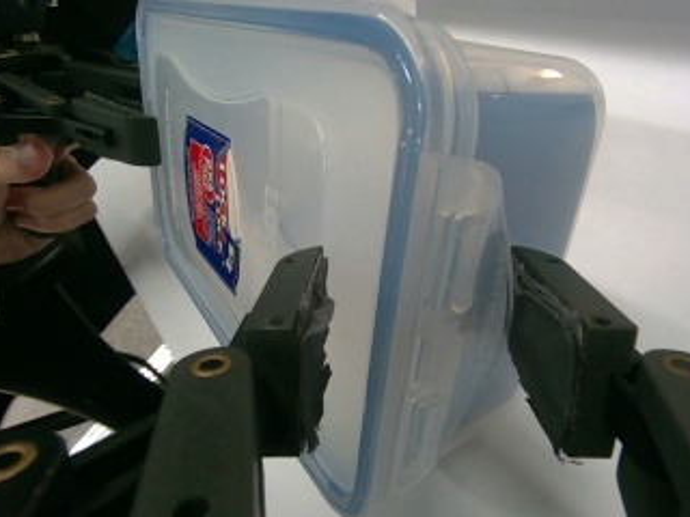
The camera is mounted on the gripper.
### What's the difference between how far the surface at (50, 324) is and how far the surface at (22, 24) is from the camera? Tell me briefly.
Close to 17.7 centimetres.

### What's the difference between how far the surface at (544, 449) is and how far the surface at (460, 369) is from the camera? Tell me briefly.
Close to 4.3 centimetres.

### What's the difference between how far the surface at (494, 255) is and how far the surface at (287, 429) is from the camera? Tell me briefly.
Close to 2.1 centimetres.

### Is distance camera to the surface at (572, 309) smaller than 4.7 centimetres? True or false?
False.

